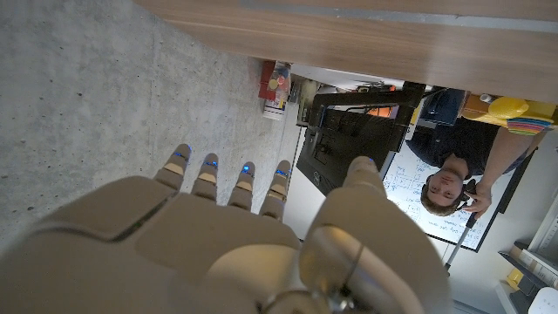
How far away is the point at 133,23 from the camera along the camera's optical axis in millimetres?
334

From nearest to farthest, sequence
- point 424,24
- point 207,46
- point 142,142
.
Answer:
1. point 424,24
2. point 142,142
3. point 207,46

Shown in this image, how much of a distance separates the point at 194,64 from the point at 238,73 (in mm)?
227

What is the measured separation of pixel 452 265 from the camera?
197.0 cm

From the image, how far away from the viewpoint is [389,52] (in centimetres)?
29.3

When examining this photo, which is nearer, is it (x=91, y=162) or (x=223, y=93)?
(x=91, y=162)

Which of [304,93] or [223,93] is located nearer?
[223,93]

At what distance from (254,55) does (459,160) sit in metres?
1.321

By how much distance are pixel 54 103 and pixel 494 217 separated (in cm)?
262.9

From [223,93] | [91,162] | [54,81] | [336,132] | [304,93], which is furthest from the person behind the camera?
[304,93]

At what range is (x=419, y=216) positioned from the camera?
1.764 meters

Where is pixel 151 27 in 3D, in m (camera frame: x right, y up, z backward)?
(-0.233, 0.233, -0.364)

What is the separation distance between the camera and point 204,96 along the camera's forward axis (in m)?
0.550

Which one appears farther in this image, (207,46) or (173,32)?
(207,46)

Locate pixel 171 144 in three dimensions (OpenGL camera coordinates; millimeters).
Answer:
(-258, 40, -480)

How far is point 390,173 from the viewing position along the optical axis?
1.765 metres

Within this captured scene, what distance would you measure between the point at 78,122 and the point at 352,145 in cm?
76.2

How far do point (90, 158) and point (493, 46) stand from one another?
57.2 centimetres

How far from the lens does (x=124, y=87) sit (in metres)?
0.345

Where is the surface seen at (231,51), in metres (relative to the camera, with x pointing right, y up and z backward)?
(-0.115, 0.267, -0.509)

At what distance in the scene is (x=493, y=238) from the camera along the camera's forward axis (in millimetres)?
1828

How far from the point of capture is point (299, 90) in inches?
42.78

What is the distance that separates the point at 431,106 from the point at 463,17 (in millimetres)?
410
